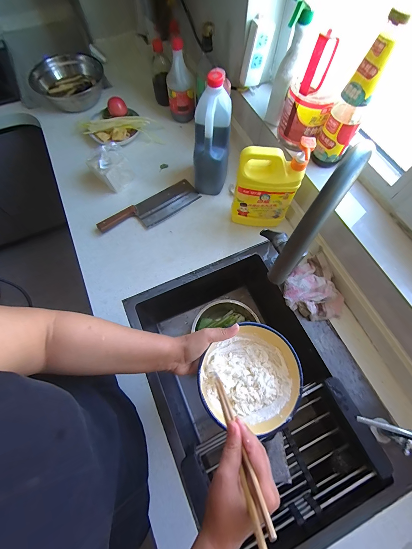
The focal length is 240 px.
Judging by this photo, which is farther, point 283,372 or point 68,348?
point 283,372

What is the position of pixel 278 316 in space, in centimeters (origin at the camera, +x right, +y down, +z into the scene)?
(25.9, 15.1, 85.5)

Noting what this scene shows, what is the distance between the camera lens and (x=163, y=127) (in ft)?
2.876

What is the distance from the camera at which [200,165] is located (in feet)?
2.177

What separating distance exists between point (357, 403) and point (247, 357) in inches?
11.01

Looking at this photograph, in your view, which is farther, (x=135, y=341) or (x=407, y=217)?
(x=407, y=217)

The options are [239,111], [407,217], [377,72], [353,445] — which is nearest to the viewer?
[377,72]

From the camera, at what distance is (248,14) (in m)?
0.567

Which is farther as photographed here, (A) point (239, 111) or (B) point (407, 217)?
(A) point (239, 111)

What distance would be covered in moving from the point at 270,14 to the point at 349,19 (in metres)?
0.215

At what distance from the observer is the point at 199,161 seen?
2.147ft

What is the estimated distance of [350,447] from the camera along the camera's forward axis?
1.820 feet

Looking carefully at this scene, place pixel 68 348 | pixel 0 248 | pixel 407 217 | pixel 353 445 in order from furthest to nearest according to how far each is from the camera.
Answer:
pixel 0 248 > pixel 353 445 > pixel 407 217 > pixel 68 348

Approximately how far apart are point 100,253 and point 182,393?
18.14 inches

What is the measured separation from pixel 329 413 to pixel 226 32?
40.29 inches

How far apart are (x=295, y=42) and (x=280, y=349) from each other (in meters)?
0.643

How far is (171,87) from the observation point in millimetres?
771

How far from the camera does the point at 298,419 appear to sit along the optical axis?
58.8 cm

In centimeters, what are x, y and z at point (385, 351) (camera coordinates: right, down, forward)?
(41.3, 17.6, 55.2)

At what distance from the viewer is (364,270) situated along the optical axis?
21.58 inches

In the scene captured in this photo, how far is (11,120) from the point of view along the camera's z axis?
1.157 meters

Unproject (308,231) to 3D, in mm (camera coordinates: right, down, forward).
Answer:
(106, -45, 251)

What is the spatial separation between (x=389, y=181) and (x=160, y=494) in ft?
2.587
